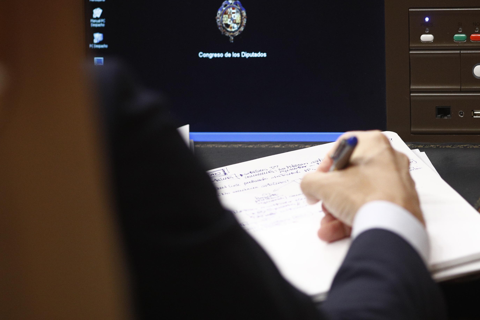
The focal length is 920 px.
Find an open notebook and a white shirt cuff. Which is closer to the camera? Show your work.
Open notebook: pixel (299, 219), depth: about 92.5 cm
White shirt cuff: pixel (393, 224), depth: about 77.2 cm
Comparison: 77.2 < 92.5
Closer to the camera: white shirt cuff
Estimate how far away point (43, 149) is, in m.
0.544
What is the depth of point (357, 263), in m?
0.747
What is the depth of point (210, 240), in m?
0.637
